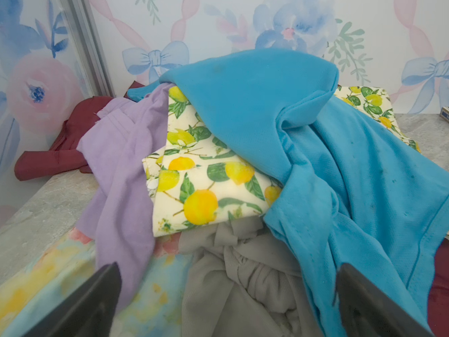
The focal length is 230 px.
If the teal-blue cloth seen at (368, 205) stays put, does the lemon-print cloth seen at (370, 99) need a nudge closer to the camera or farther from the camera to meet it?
Closer

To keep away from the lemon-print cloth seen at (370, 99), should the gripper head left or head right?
Left

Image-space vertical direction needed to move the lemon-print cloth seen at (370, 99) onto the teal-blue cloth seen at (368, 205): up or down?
Down

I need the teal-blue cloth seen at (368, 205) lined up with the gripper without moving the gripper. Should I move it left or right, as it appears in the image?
Left

